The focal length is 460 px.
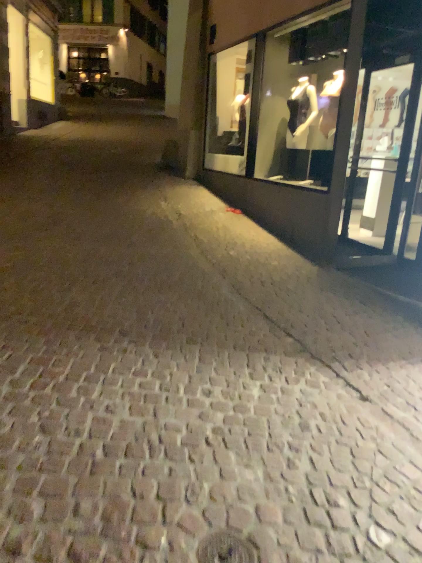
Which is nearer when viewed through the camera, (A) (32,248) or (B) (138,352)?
(B) (138,352)

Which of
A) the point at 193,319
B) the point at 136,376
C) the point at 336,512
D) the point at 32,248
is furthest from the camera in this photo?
the point at 32,248

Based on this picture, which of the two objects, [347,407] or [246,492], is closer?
[246,492]

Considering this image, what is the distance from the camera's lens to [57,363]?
96.0 inches

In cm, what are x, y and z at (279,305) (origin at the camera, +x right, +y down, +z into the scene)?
(54, 24, 366)

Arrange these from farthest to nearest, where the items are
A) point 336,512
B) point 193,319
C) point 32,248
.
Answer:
1. point 32,248
2. point 193,319
3. point 336,512

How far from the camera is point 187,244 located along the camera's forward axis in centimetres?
485

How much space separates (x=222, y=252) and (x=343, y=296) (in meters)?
1.33

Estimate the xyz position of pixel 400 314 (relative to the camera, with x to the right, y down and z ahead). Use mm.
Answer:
(1517, 313, 3709)

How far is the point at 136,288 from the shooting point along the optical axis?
3566mm

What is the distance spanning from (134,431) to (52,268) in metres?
1.99

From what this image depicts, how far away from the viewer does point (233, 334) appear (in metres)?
3.12

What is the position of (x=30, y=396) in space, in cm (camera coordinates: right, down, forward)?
(-83, 56, 214)

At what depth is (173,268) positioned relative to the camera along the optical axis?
4113 millimetres

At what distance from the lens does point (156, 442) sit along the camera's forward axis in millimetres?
1996

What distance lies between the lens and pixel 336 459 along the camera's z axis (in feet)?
6.79

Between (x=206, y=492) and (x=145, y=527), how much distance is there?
29 cm

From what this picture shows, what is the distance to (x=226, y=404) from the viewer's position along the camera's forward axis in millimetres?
2355

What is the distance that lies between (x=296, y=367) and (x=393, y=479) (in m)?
0.94

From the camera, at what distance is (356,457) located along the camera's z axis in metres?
2.11

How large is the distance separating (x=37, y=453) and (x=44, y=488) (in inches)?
7.3

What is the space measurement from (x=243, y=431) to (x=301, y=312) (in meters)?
1.59

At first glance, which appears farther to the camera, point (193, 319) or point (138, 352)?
point (193, 319)
